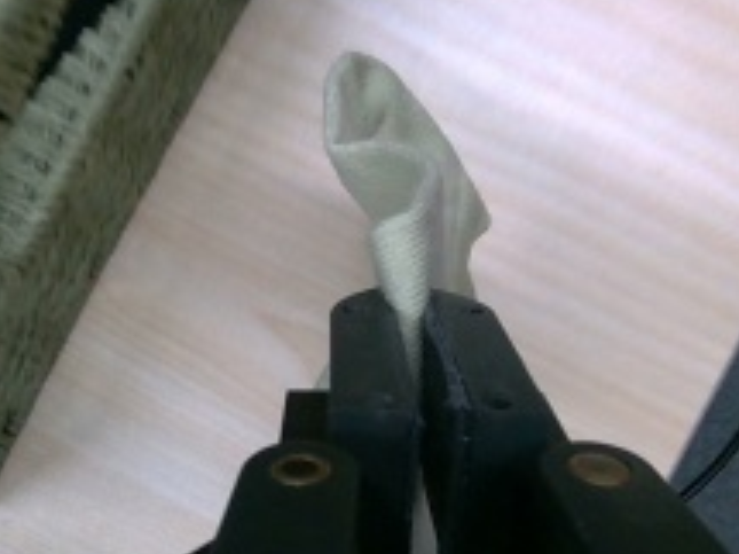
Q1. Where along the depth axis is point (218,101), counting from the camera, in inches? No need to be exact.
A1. Depth: 10 in.

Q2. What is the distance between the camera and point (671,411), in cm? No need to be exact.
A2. About 25 cm.

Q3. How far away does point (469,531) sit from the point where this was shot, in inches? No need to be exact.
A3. Somewhere near 3 in.

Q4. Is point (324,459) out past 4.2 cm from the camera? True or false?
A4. True

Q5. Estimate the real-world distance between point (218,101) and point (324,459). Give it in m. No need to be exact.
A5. Close to 0.20 m.

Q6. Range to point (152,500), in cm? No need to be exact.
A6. Maybe 25 cm.

